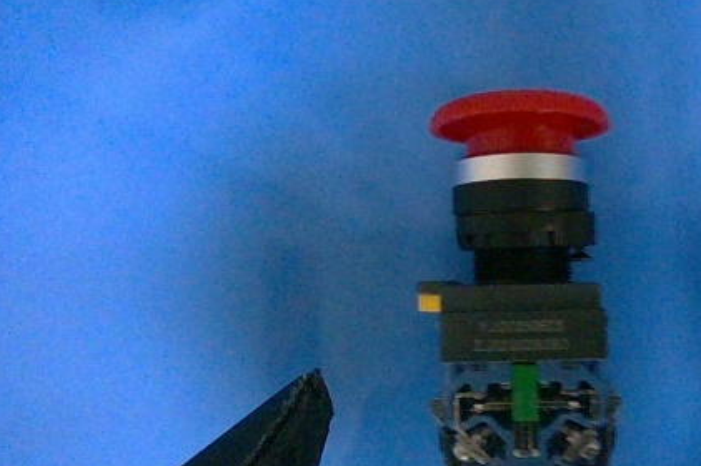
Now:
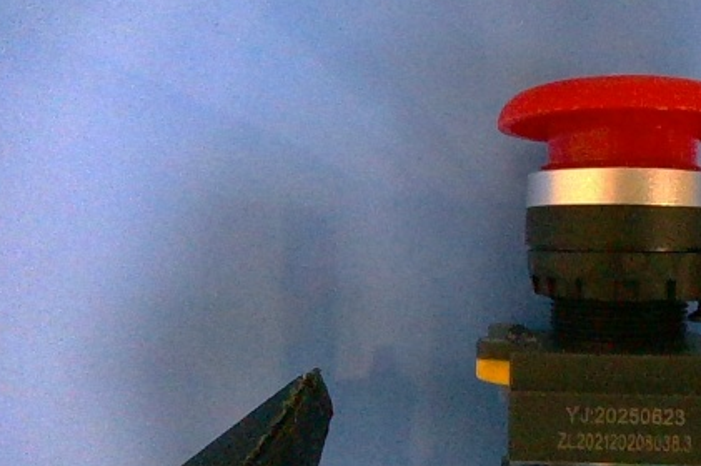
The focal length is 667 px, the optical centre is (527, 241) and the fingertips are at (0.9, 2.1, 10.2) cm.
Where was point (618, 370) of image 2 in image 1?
[516, 295]
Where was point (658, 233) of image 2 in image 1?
[541, 198]
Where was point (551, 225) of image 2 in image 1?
[469, 197]
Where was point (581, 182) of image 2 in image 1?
[488, 165]
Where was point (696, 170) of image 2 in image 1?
[571, 155]
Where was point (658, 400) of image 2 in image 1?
[544, 314]
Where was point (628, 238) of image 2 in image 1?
[521, 202]
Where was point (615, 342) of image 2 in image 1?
[516, 277]
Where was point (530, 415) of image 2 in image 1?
[454, 329]
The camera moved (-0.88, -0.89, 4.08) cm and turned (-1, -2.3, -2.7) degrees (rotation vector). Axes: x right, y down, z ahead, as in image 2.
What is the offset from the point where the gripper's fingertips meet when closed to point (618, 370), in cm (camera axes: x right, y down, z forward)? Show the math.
Match in image 1: (516, 295)
Lens distortion: small
Corrected for the turn = (516, 295) rotated by (1, 2.3, 2.7) degrees = (541, 283)
Disparity in y = 283 - 370 = -87 px
Pixels from centre = 283 - 241 = 42 px
Depth = (focal length * move down - pixels from centre * move ahead) / disparity = (667 * (-0.89) - 42 * 4.08) / (-87) = (-593.63 - 171.36) / (-87) = -764.99 / (-87) = 8.8 cm
Right of the camera = (x - centre x) * depth / focal length = (618 - 527) * 8.8 / 667 = 1.2 cm
Down from the camera = (y - centre y) * depth / focal length = (370 - 241) * 8.8 / 667 = 1.7 cm
Offset = (right, down, depth) - fingertips = (1.2, 1.7, 8.8) - (0.9, 2.1, 10.2) = (0.3, -0.4, -1.4) cm
Is that point where the fingertips would close? maybe
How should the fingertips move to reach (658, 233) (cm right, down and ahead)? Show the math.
Match in image 1: (541, 198)
Lens distortion: small
Corrected for the turn = (541, 198) rotated by (1, 2.3, 2.7) degrees = (570, 188)
Disparity in x = 570 - 658 = -88 px
Pixels from centre = 570 - 527 = 43 px
Depth = (focal length * move right - pixels from centre * move ahead) / disparity = (667 * (-0.88) - 43 * 4.08) / (-88) = (-586.96 - 175.44) / (-88) = -762.4 / (-88) = 8.7 cm
Right of the camera = (x - centre x) * depth / focal length = (658 - 527) * 8.7 / 667 = 1.7 cm
Down from the camera = (y - centre y) * depth / focal length = (233 - 241) * 8.7 / 667 = -0.1 cm
Offset = (right, down, depth) - fingertips = (1.7, -0.1, 8.7) - (0.9, 2.1, 10.2) = (0.8, -2.2, -1.5) cm
Is that point where the fingertips would close? no
